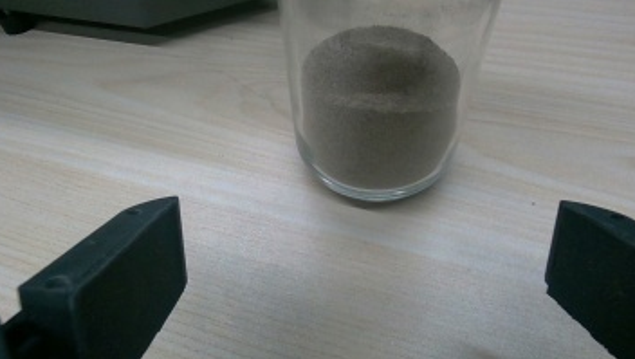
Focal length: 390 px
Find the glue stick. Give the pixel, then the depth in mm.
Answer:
I'd need a view that shows the glue stick, and this one doesn't.
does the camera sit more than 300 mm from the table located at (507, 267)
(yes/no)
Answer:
No
